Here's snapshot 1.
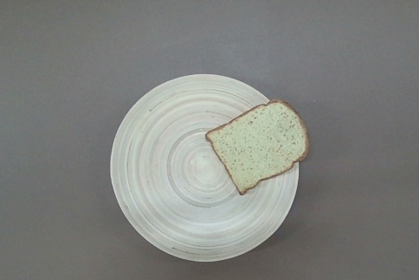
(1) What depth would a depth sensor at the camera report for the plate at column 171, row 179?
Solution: I'd estimate 564 millimeters.
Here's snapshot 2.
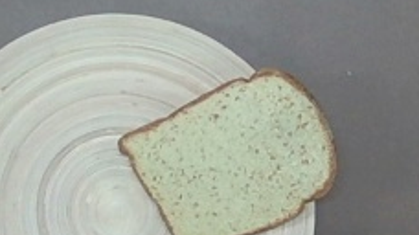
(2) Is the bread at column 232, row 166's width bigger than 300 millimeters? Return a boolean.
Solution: False
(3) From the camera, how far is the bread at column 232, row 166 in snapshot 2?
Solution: Roughly 522 millimeters.
